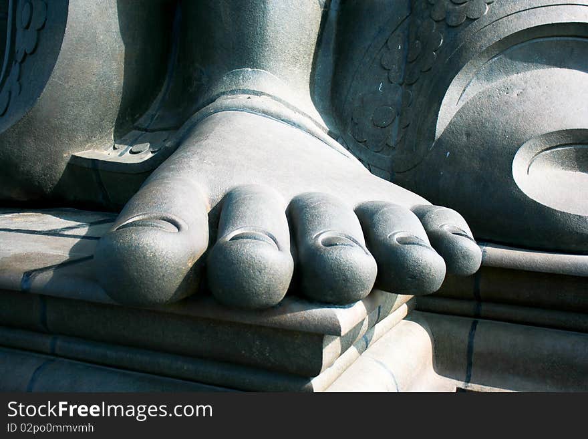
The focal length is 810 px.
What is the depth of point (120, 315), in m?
2.16
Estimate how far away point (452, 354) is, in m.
2.81
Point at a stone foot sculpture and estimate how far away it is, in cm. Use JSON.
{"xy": [276, 222], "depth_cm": 211.0}
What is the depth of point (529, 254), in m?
2.65
